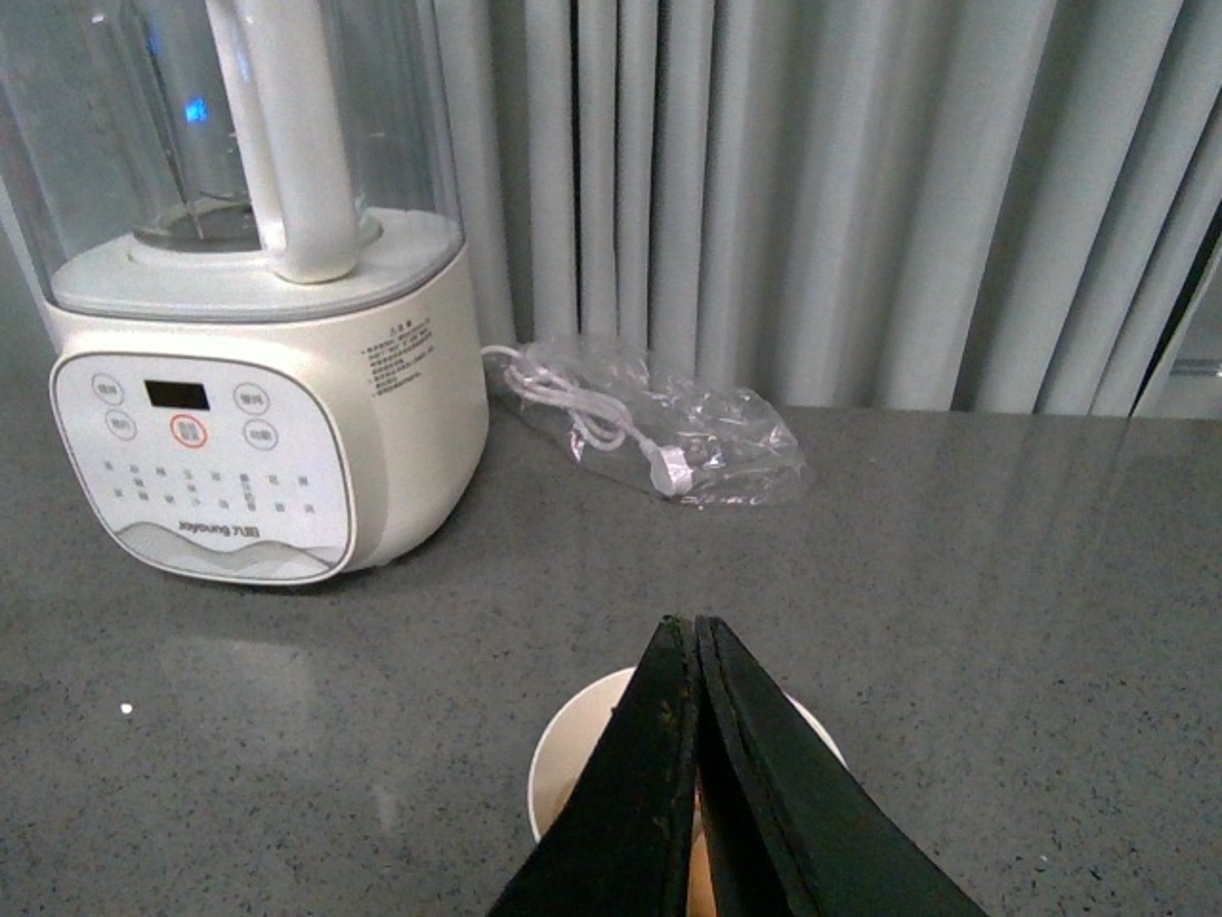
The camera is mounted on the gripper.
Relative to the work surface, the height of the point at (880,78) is 251 millimetres.
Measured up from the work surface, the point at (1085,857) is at 0 millimetres.
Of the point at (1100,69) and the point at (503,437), the point at (1100,69) is higher.
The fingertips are 217 millimetres off the work surface.
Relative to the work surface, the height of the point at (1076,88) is 246 millimetres.
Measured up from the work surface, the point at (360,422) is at 115 millimetres.
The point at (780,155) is 197 millimetres above the work surface.
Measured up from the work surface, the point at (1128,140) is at 215 millimetres.
